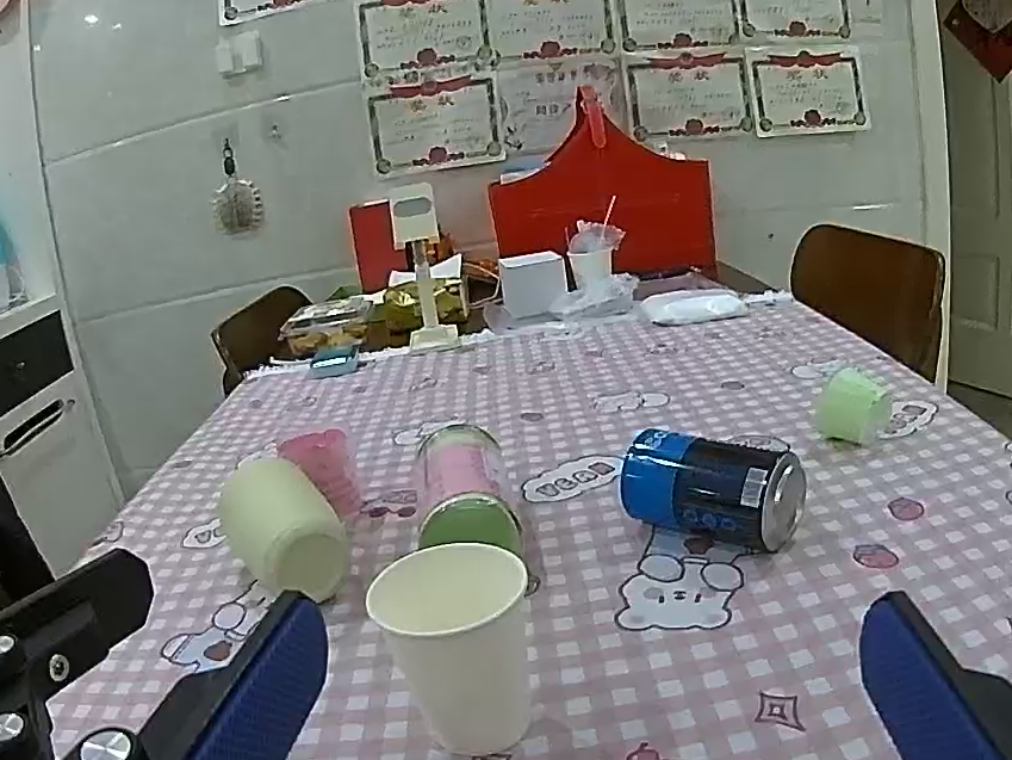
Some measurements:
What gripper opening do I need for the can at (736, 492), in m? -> 0.059 m
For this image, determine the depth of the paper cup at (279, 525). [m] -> 0.432 m
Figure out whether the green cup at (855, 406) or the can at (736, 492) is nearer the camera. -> the can
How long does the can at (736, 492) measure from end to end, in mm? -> 121 mm
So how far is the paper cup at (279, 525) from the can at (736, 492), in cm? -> 28.7 cm
